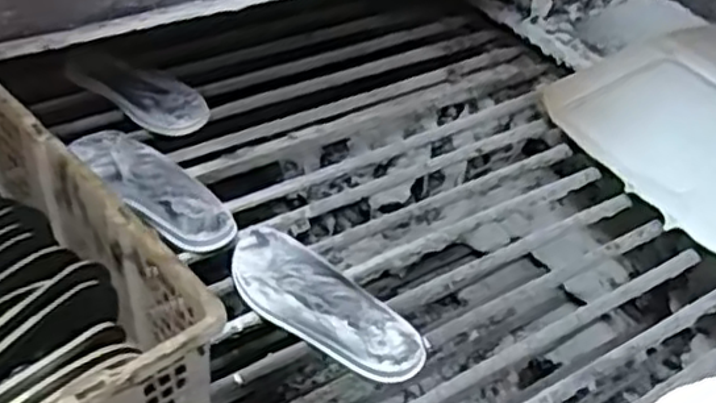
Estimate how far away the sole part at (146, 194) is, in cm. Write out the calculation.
Edges: (94, 133), (224, 247)
Actual size ~ 21.9 cm
Apparent size = sqrt((224 - 94)**2 + (247 - 133)**2) = 173 px
Focal length ~ 820 px
Depth = focal length * actual size / apparent size = 820 * 21.9 / 173 = 103.8 cm
